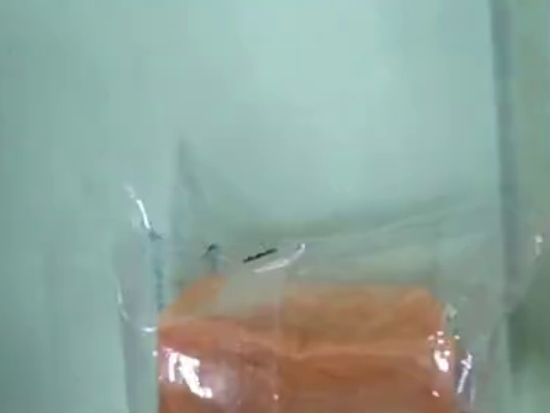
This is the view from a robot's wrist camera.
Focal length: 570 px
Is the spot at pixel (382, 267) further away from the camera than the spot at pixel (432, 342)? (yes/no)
Yes
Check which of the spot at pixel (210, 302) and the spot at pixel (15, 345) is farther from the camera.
The spot at pixel (15, 345)
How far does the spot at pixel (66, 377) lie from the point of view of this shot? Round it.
19 cm
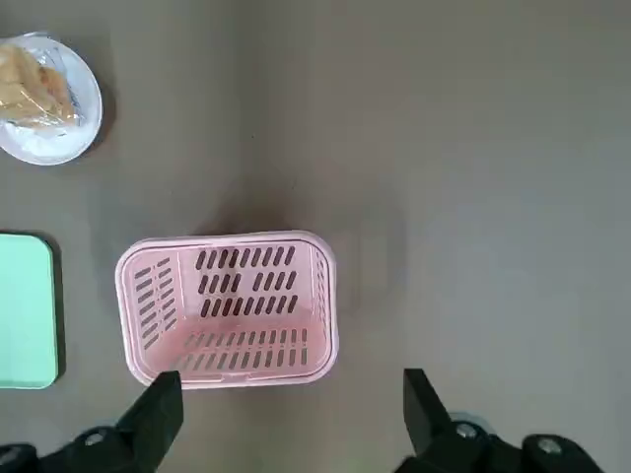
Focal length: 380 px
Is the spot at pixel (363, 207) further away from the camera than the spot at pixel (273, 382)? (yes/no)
Yes
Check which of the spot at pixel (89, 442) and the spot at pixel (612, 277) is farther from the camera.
The spot at pixel (612, 277)
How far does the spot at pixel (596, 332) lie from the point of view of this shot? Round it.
64 cm
